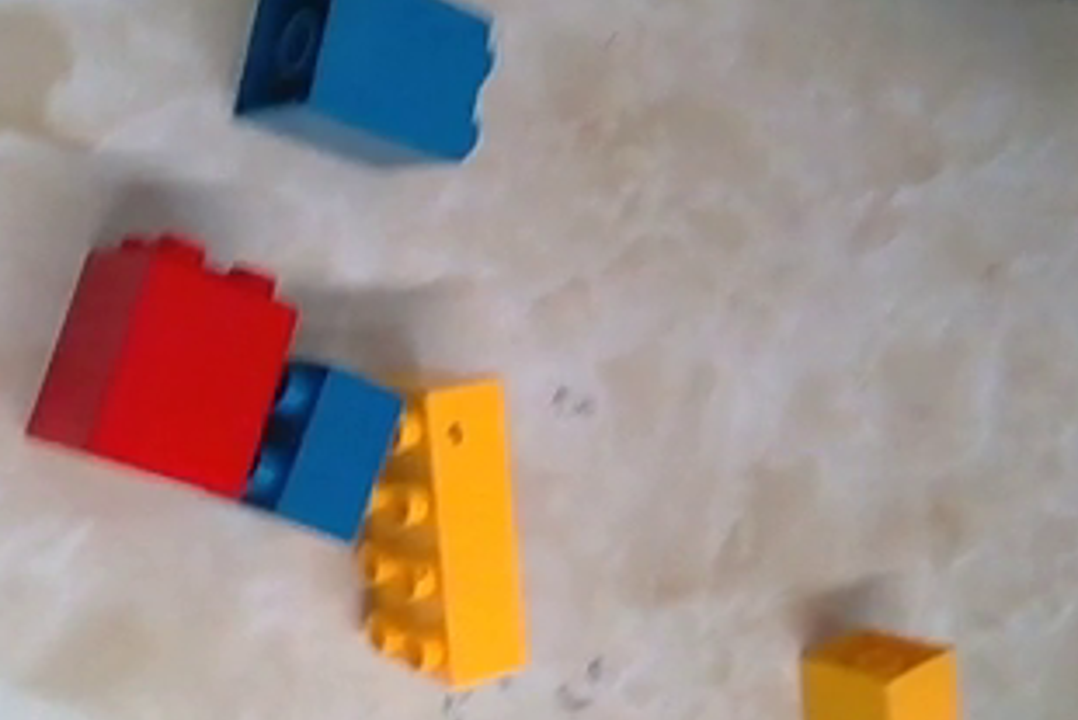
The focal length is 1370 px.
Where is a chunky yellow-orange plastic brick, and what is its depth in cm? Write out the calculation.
Location: (439, 565)
Edges: (423, 389), (451, 684)
Apparent size = sqrt((451 - 423)^2 + (684 - 389)^2) = 296 px
Actual size ≈ 6.2 cm
Depth = focal length * actual size / apparent size = 1370 * 6.2 / 296 = 28.7 cm
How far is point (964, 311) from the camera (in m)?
0.45
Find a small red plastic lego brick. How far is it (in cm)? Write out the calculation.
Location: (172, 353)
Edges: (134, 463), (204, 255)
Apparent size = sqrt((204 - 134)^2 + (463 - 255)^2) = 219 px
Actual size ≈ 3.9 cm
Depth = focal length * actual size / apparent size = 1370 * 3.9 / 219 = 24.4 cm
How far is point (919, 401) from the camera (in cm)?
43.5
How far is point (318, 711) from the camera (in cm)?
30.3
